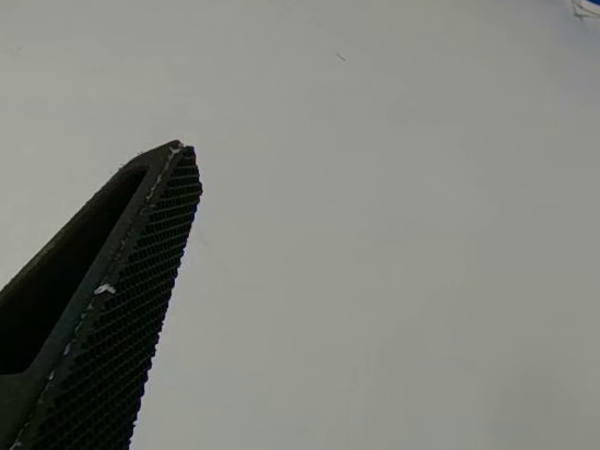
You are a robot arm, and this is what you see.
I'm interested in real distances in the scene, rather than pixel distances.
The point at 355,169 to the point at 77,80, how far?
Approximately 160 mm
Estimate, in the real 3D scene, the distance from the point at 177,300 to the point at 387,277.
Approximately 82 mm
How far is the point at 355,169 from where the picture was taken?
Approximately 341 mm
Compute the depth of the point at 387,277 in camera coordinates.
Approximately 290 mm
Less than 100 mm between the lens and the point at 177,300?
No
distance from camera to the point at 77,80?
Approximately 393 mm
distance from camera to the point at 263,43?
Approximately 428 mm
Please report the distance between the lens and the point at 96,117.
Approximately 368 mm
